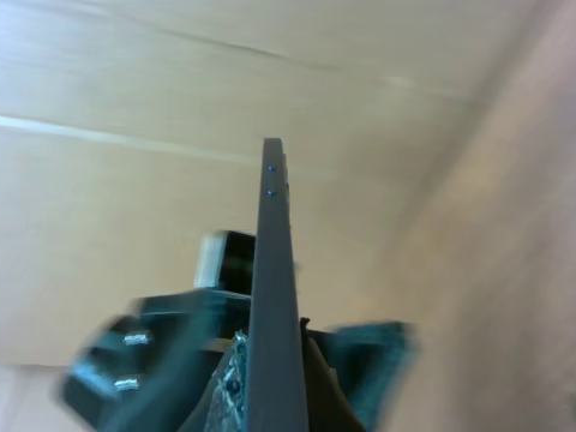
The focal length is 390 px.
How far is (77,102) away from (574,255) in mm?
497

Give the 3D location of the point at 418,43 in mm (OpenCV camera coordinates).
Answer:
(131, -174, 391)

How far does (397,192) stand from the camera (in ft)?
1.757

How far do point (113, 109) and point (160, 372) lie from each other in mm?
340

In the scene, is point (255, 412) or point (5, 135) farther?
point (5, 135)

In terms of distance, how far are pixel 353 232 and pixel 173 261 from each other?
0.282m

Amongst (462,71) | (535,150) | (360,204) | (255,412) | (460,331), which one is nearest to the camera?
(255,412)

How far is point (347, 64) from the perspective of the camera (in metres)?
0.403

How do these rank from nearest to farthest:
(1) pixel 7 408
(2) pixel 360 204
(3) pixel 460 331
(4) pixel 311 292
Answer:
(3) pixel 460 331
(2) pixel 360 204
(4) pixel 311 292
(1) pixel 7 408

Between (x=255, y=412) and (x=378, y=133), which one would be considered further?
(x=378, y=133)

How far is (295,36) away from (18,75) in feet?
0.920

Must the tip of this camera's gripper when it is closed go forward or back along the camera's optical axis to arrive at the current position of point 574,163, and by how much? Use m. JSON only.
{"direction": "forward", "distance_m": 0.237}

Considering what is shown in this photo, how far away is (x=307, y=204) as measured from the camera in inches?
21.39

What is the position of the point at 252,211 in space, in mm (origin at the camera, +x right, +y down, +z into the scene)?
(-49, -6, 544)

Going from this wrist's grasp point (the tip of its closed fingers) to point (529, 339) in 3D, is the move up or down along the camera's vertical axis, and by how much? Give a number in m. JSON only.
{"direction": "down", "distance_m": 0.078}

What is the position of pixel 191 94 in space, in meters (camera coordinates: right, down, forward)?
(-0.103, -0.130, 0.415)

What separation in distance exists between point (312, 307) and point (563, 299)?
0.460 m

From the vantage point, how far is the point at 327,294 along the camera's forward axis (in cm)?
70.4

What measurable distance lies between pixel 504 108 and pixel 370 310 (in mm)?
387

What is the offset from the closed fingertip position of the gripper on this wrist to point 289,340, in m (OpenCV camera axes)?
(0.001, -0.011, -0.020)

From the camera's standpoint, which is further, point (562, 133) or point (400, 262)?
point (400, 262)

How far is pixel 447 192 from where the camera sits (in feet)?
1.639

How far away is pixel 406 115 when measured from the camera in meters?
0.451

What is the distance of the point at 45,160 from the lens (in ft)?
1.506

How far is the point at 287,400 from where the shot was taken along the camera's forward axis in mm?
63

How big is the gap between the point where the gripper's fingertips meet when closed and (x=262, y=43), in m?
0.354

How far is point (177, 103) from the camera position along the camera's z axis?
0.422 m
